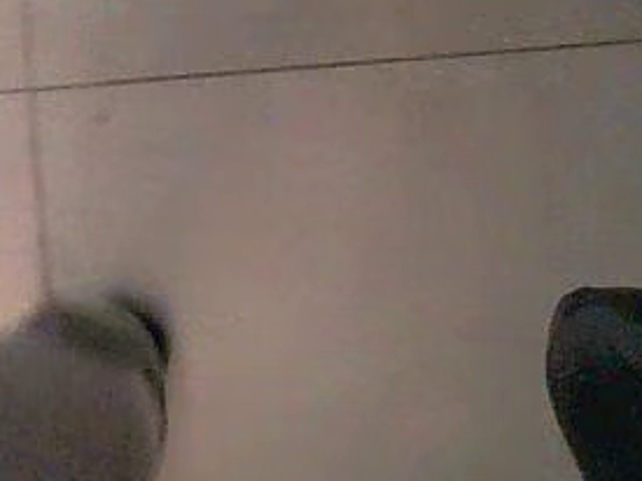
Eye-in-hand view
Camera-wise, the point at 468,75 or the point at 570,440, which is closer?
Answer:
The point at 570,440
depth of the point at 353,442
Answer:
24.5 inches
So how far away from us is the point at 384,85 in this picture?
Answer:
24.3 inches
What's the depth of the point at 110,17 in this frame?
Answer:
23.1 inches
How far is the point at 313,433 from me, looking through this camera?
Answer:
24.3 inches
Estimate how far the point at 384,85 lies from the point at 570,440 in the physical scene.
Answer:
20.7 inches
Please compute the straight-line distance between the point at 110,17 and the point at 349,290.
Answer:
9.1 inches
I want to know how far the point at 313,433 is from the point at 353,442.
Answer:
1.0 inches
